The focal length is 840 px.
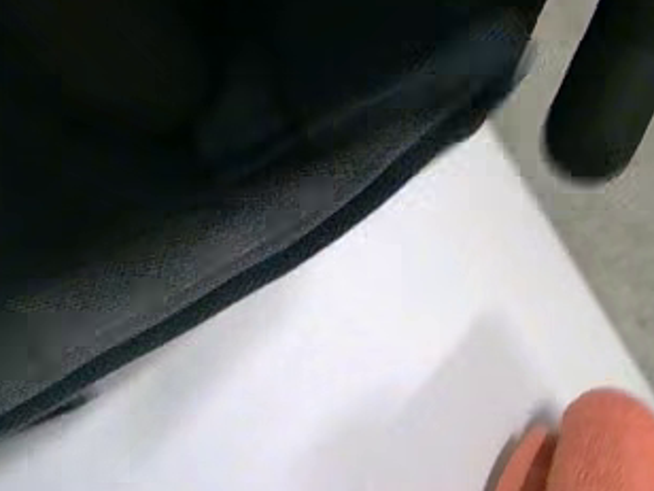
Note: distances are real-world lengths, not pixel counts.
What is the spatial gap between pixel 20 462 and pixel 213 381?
0.065 metres

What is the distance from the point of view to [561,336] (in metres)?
0.491

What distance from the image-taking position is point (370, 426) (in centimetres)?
28.2

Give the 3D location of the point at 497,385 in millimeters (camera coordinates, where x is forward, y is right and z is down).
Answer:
(380, 76, 62)

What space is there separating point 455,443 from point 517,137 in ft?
1.018

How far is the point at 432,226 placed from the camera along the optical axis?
40.5 cm

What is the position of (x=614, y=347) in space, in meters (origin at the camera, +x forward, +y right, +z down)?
(0.574, 0.195, 0.068)

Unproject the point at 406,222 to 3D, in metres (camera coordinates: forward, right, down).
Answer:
(0.381, 0.036, -0.011)

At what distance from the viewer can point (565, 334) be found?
19.57 inches

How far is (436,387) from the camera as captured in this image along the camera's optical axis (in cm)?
33.1

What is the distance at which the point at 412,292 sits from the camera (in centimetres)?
35.3

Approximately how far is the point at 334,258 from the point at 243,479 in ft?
0.355

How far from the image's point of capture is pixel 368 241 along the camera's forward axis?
13.49 inches

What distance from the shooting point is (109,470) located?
0.192 metres

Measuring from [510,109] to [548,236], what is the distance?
91 mm

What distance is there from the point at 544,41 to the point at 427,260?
24.6 cm

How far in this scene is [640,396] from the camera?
571 mm
